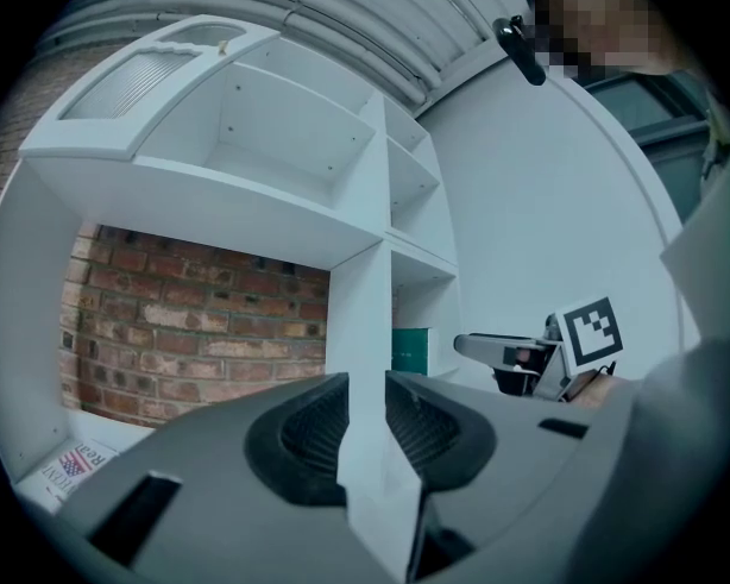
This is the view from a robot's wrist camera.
The depth of point (x=301, y=202) is 8.8 in.
The depth at point (x=413, y=321) is 21.8 in.
From the camera's viewpoint, the farther of point (x=351, y=256) and point (x=505, y=143) is point (x=505, y=143).
